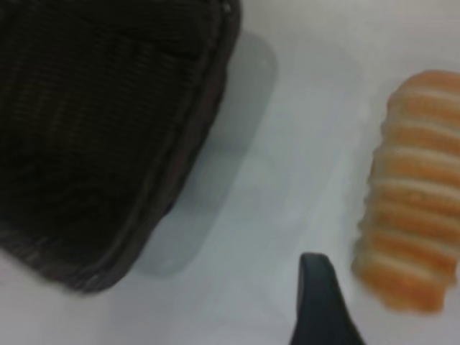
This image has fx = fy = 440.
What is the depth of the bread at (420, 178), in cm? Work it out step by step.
Real size ~ 15.2 cm
Edges: (397, 309), (439, 70)
Apparent size = sqrt((439 - 397)**2 + (309 - 70)**2) = 243 px
Depth = focal length * real size / apparent size = 440 * 15.2 / 243 = 27.5 cm
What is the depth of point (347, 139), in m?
0.319
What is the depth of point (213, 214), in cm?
33.6
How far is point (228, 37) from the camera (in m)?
0.250
